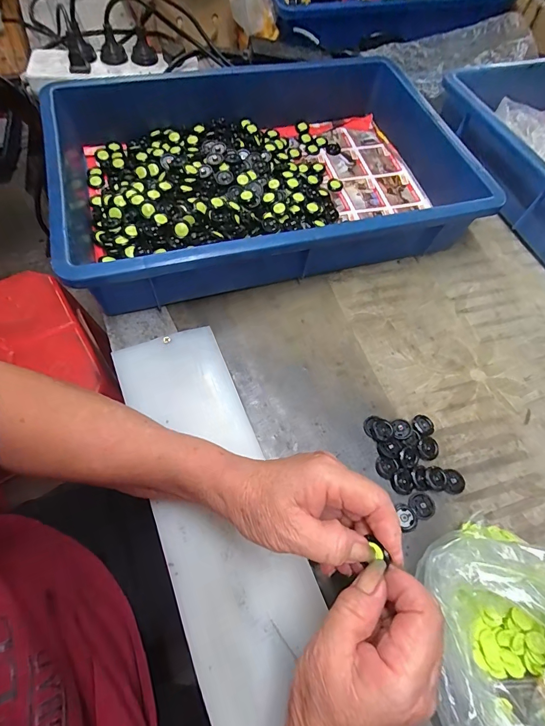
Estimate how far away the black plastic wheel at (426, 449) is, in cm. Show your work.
Edge pixels: (428, 437), (428, 461)
True size: about 2.1 cm
Size in pixels = 461 - 437 = 24 px
Focal length: about 360 px
Depth = focal length * true size / size in pixels = 360 * 2.1 / 24 = 31.5 cm
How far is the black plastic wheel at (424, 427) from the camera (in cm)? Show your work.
Edge pixels: (412, 426), (434, 426)
True size: about 2.0 cm
Size in pixels = 434 - 412 = 22 px
Depth = focal length * true size / size in pixels = 360 * 2.0 / 22 = 32.7 cm
